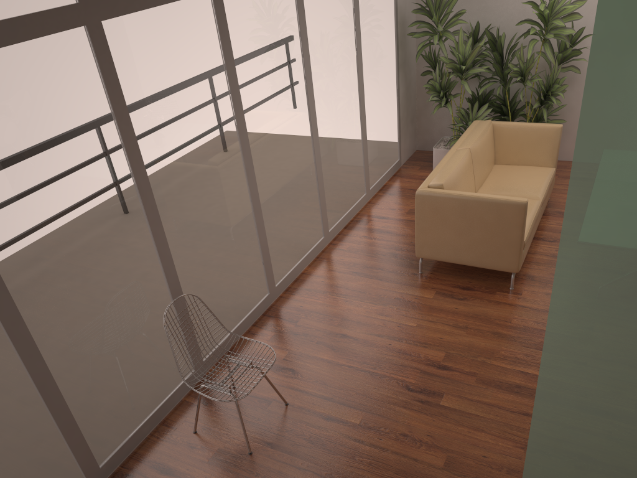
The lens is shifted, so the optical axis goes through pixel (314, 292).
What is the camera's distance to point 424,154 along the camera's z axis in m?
7.16

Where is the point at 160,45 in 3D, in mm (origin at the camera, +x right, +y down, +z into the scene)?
(-874, -1401, 3114)

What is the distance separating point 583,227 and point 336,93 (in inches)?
143

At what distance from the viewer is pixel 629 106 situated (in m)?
1.63

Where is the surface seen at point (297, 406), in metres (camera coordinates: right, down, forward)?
(-0.12, 0.77, 3.72)

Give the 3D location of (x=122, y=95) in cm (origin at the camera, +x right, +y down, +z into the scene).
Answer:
(-103, -105, 294)

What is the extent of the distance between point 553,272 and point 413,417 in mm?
2043

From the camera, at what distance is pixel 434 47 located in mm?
6512

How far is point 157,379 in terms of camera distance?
11.9 feet

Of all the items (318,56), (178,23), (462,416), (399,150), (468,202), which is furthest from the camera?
(399,150)

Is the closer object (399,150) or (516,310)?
(516,310)

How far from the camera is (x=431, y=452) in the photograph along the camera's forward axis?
10.8ft

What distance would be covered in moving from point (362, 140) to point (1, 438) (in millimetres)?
4336

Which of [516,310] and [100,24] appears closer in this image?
[100,24]

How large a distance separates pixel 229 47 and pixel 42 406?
2.49m

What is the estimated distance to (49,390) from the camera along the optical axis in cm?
288

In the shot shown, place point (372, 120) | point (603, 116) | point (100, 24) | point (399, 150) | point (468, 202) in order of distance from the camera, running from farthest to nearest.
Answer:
point (399, 150) > point (372, 120) > point (468, 202) > point (100, 24) > point (603, 116)

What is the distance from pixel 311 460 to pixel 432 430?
78cm

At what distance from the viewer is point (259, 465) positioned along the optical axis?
3.34 metres

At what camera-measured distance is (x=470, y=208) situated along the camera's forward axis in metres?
4.30

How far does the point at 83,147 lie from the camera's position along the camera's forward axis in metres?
2.80

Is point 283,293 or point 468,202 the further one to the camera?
point 283,293

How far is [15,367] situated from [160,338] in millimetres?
993
